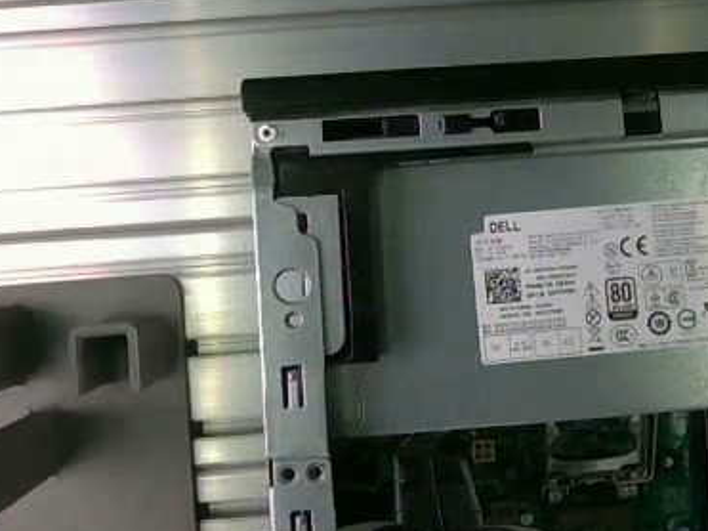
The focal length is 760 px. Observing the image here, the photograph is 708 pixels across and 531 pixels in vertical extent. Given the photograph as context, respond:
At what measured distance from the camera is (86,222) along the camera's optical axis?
1.242 feet

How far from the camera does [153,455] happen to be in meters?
0.38

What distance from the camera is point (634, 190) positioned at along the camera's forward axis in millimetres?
215

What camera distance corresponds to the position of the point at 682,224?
0.22 meters

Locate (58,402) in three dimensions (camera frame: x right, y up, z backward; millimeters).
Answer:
(-143, -65, -376)

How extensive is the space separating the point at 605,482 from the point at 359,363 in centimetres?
19.3

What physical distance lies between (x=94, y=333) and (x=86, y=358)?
15 millimetres

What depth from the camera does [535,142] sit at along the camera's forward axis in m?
0.21

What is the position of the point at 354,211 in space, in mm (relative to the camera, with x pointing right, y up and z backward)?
(0, 15, -206)

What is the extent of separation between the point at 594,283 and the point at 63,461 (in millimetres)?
278

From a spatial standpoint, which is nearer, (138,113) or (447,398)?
(447,398)

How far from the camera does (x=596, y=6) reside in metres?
0.37

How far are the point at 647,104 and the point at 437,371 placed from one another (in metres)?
0.10

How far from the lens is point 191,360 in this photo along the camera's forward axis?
379 millimetres

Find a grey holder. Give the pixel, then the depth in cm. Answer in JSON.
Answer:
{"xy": [60, 400], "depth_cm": 37.6}

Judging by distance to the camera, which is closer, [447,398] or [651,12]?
[447,398]

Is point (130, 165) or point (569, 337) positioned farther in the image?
point (130, 165)

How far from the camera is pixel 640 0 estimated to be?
1.213 feet
